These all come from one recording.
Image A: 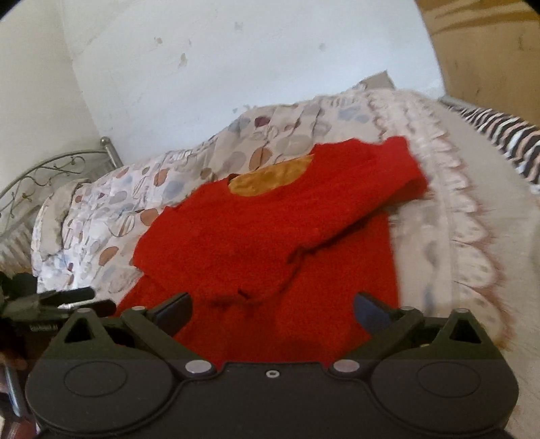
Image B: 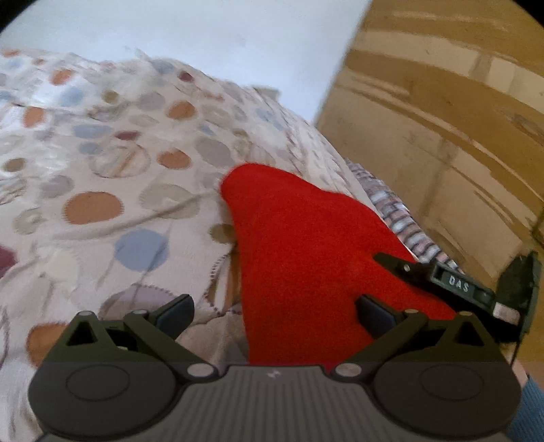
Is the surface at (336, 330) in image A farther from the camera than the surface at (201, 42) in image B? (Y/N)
N
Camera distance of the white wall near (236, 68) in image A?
approx. 1.197 m
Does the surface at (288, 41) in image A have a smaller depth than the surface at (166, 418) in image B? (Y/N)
N
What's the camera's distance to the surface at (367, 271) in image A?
approx. 0.191 m
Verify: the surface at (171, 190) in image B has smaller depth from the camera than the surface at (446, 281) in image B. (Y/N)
N
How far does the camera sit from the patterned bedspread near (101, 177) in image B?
approx. 0.241 m
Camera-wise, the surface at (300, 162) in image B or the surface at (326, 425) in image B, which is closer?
the surface at (326, 425) in image B
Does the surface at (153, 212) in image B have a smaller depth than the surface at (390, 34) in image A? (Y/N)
Y
